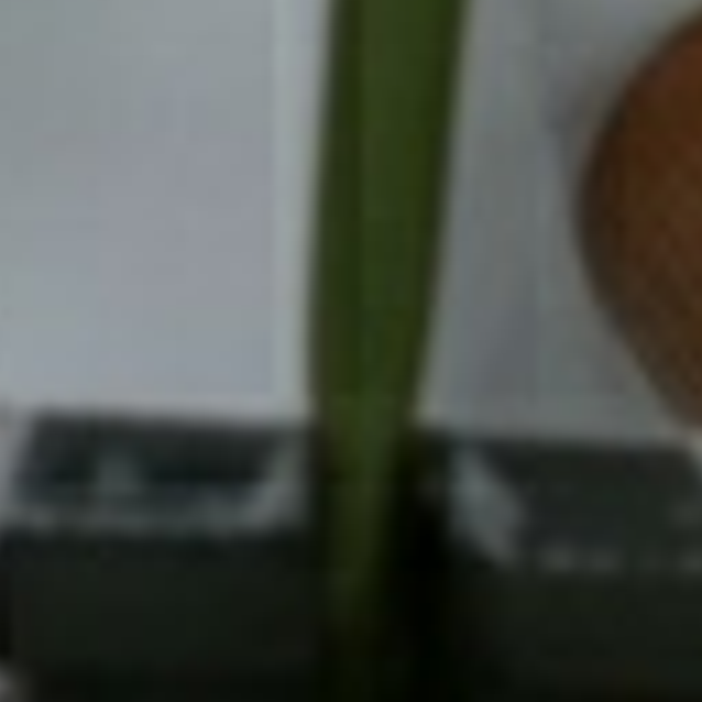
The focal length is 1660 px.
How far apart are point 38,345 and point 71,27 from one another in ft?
0.20

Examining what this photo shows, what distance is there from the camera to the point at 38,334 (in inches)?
12.01

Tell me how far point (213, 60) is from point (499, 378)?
78 mm

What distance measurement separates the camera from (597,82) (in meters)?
0.28

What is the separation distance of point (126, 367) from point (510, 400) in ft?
0.23

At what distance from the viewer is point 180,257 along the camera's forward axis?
302mm

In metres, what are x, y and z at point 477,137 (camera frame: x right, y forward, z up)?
(0.022, 0.289, 0.037)

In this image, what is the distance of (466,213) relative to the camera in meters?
0.29

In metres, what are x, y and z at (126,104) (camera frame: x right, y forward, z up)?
(-0.040, 0.290, 0.044)

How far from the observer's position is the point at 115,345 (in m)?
0.31

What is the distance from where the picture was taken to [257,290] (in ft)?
0.99

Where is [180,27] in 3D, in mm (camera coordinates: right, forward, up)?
(-29, 286, 56)

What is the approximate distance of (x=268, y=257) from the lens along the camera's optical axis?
0.985 ft

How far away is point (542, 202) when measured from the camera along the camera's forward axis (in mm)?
295

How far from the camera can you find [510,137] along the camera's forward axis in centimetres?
28.9
